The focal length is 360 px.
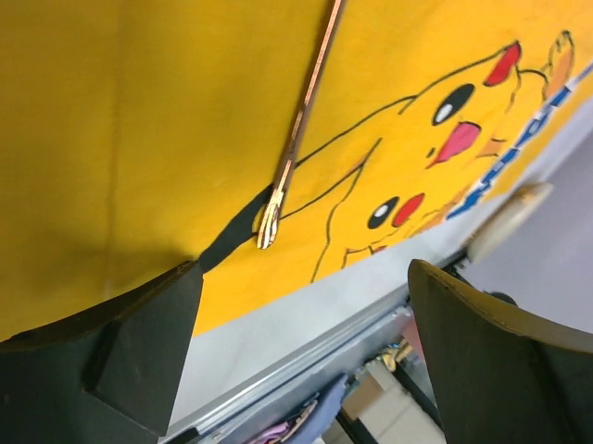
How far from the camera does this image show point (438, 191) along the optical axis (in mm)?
304

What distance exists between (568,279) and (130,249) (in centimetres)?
96.2

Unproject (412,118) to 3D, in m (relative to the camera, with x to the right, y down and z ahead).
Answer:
(0.057, -0.053, 0.183)

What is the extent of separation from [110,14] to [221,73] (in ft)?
0.100

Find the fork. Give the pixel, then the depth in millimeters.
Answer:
(299,139), 137 millimeters

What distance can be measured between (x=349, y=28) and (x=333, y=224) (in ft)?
0.388

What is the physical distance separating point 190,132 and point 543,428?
10.8cm

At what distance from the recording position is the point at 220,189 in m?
0.130

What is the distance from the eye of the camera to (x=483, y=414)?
8.6 centimetres

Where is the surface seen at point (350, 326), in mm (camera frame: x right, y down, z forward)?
(67, 139, 487)

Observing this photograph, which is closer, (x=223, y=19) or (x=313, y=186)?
(x=223, y=19)

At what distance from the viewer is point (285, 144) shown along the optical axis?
13.6cm

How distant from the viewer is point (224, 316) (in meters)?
0.210

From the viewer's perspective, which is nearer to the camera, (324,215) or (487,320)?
(487,320)

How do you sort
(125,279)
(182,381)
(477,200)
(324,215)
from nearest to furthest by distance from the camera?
(125,279) < (324,215) < (182,381) < (477,200)

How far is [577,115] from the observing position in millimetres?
457

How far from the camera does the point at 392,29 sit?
12.7 centimetres

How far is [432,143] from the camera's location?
0.722 feet
